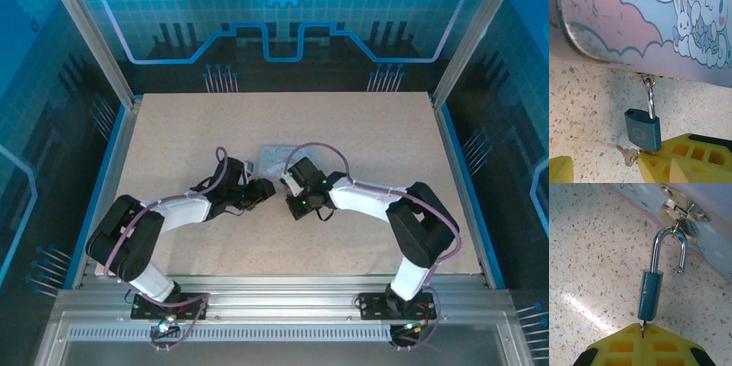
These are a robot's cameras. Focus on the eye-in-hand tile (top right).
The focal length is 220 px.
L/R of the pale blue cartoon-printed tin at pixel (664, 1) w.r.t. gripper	right
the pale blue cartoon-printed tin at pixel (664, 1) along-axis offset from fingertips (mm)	25
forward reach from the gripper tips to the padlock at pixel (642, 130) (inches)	2
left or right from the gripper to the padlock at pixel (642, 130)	right
